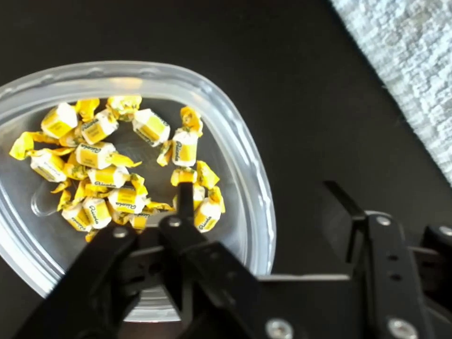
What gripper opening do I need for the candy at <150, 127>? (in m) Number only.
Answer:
0.016
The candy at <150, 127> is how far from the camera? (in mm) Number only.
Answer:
208
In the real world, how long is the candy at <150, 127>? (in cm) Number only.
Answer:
2.5
